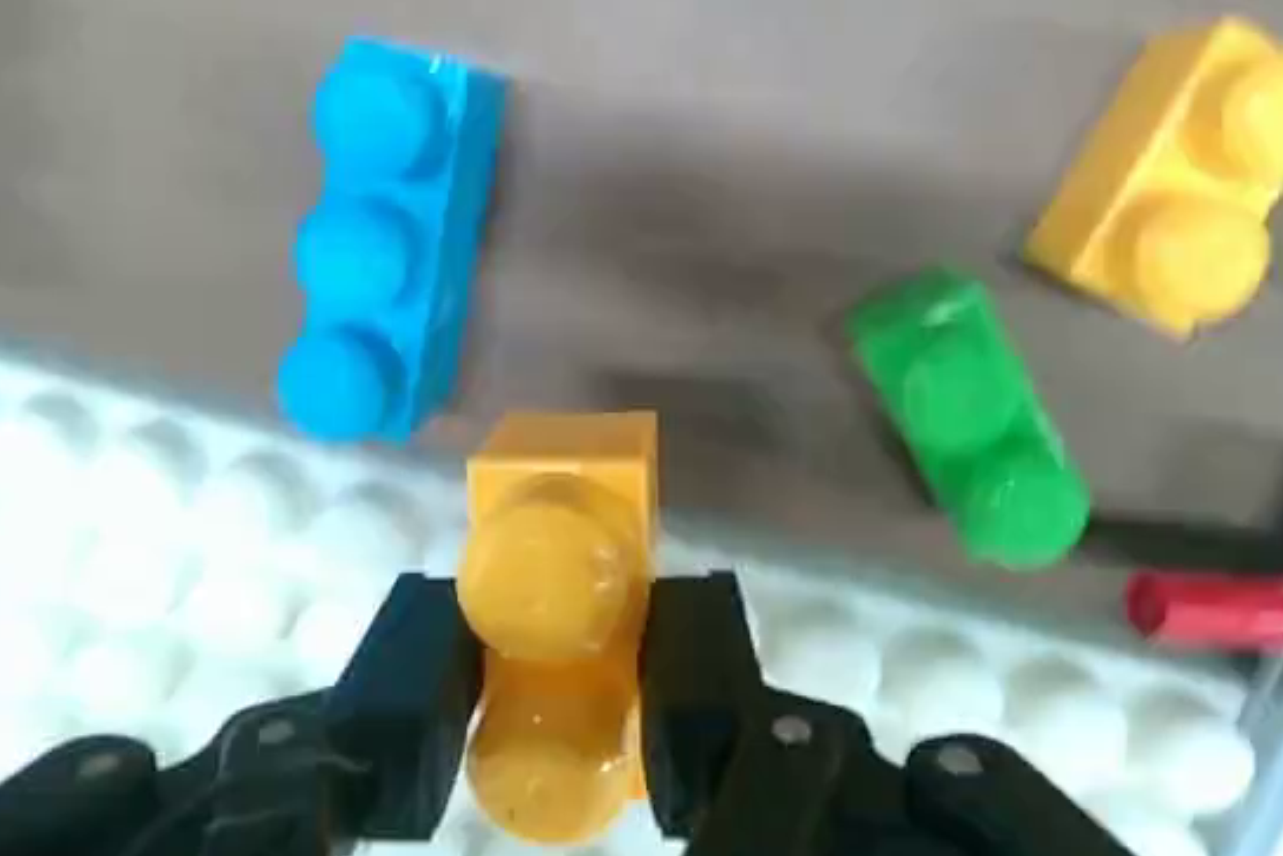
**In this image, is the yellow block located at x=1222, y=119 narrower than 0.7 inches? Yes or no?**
no

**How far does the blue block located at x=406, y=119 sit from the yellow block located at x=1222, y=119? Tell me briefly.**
About 7 inches apart.

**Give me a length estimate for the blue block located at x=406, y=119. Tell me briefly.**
It's about 4 inches long.

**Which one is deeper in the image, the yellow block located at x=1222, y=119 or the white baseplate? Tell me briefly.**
I'd go with the white baseplate.

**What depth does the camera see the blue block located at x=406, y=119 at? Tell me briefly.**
That's 8 inches.

